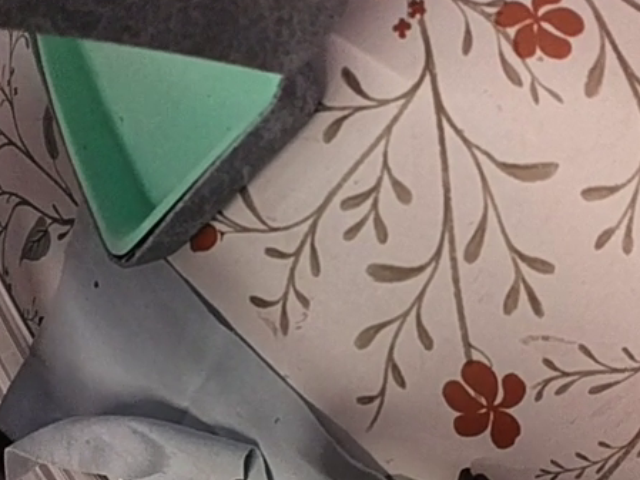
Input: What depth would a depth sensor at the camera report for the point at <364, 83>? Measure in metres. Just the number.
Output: 0.096
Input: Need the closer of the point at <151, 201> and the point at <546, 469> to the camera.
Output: point at <546, 469>
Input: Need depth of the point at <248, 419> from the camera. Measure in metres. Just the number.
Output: 0.120
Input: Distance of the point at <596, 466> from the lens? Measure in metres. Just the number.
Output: 0.077
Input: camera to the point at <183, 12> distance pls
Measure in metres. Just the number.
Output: 0.052
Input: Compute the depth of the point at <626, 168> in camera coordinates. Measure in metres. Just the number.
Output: 0.072
